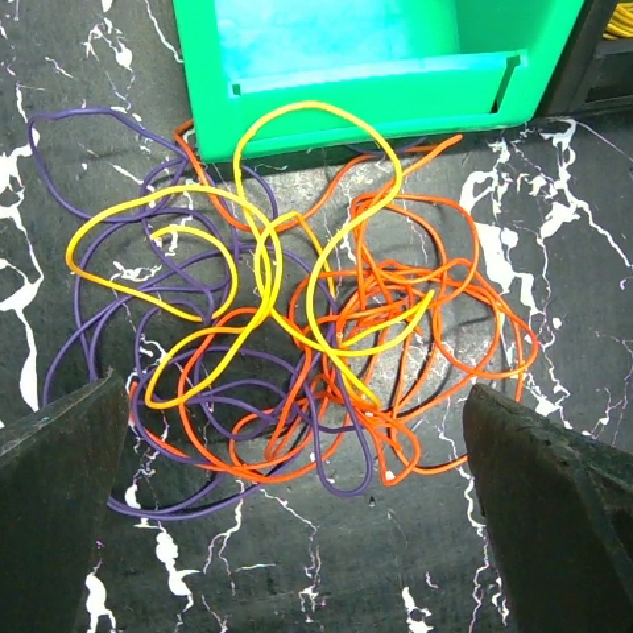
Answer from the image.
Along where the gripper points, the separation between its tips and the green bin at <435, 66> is 3.8 inches.
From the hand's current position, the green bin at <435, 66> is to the right.
